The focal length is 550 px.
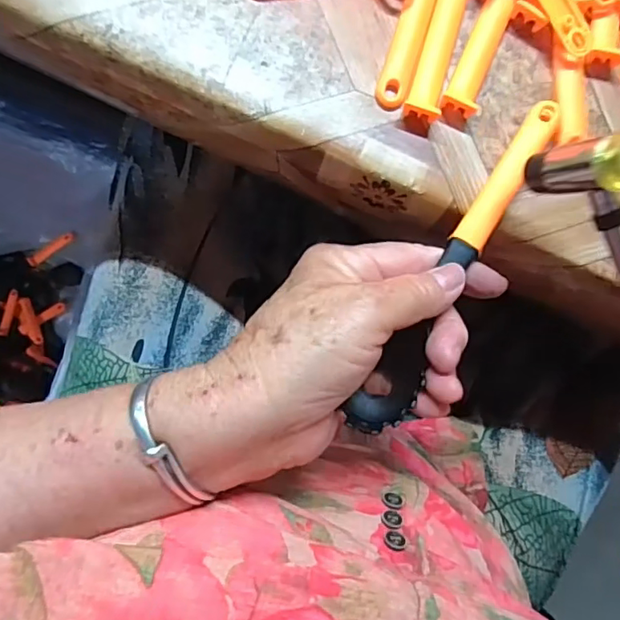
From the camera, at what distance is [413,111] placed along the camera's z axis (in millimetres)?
253

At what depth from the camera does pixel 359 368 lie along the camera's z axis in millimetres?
210

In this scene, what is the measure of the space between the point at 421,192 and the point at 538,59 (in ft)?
0.288

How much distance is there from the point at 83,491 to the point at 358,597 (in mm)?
109

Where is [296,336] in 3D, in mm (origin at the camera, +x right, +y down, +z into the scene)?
(-5, 10, 205)

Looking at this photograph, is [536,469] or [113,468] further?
[536,469]

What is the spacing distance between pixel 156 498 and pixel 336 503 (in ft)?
0.323

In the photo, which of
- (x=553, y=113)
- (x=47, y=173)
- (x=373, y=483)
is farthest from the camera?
(x=47, y=173)

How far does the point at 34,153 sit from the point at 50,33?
33.1 cm

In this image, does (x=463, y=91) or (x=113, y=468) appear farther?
(x=463, y=91)

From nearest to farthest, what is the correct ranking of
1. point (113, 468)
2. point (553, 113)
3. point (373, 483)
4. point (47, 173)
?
point (113, 468), point (553, 113), point (373, 483), point (47, 173)

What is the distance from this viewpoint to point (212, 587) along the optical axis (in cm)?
19.0

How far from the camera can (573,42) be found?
25.3cm

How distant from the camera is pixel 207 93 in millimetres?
254

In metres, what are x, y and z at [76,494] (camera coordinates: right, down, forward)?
(-0.086, 0.069, 0.207)

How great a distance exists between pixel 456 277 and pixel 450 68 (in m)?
0.102

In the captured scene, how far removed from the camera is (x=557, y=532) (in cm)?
40.1

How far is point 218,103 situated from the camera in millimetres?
255

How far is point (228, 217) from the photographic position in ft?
1.350

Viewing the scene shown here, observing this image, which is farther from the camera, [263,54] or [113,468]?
[263,54]

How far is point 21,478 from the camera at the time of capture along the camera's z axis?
20.6cm

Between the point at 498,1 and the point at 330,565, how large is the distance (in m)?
0.264

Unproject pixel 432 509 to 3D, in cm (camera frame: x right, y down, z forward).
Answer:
(6.9, 11.2, 30.2)
